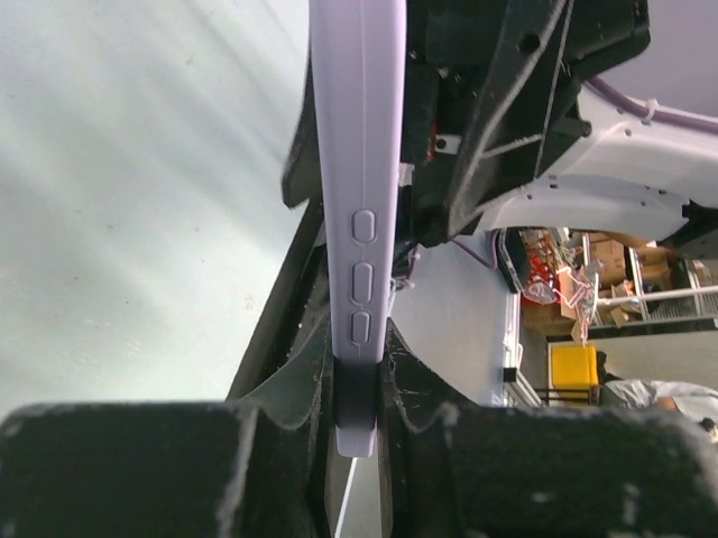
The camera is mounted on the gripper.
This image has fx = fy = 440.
Along the camera's viewing axis, the point at <458, 359> is 0.681 metres out.
As the crow flies, the point at <689, 219> to the point at <458, 359> is 0.368 metres.
Checking the point at <130, 321> against the point at <407, 294>, the one with less depth is the point at <130, 321>.
